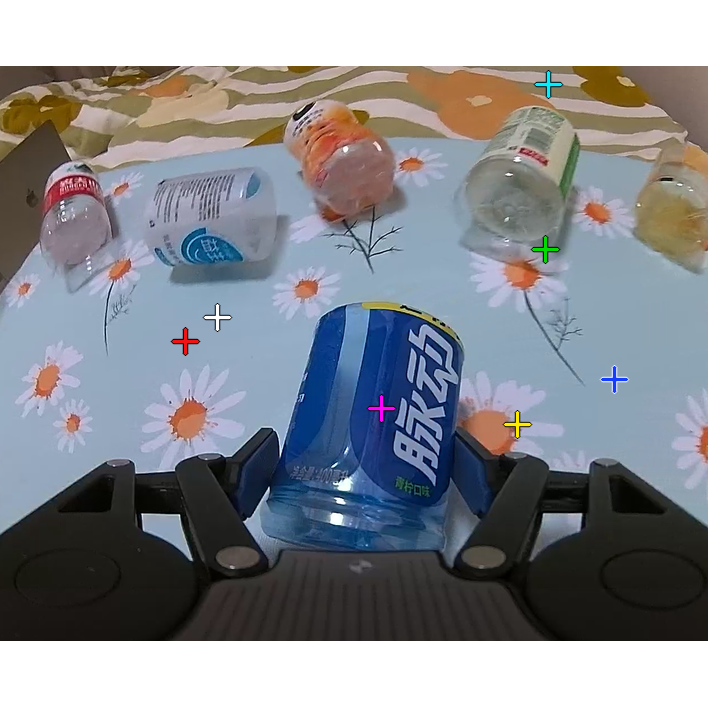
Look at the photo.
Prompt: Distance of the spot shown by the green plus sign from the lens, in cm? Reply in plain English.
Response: I'd say 23.8 cm.

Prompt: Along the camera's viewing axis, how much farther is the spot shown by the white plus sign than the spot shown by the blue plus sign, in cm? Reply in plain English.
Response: Close to 5.3 cm.

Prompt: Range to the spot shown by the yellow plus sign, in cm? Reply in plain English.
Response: 18.6 cm from the camera.

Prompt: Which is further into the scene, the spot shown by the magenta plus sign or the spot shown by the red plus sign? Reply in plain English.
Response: The spot shown by the red plus sign sits farther back.

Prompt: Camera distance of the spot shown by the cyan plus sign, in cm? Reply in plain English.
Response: About 69.0 cm.

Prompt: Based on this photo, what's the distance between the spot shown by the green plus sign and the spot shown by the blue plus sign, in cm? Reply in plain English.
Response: It's about 9.5 cm.

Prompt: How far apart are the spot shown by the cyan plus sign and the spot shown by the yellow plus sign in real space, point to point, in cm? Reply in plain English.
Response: Around 86.1 cm.

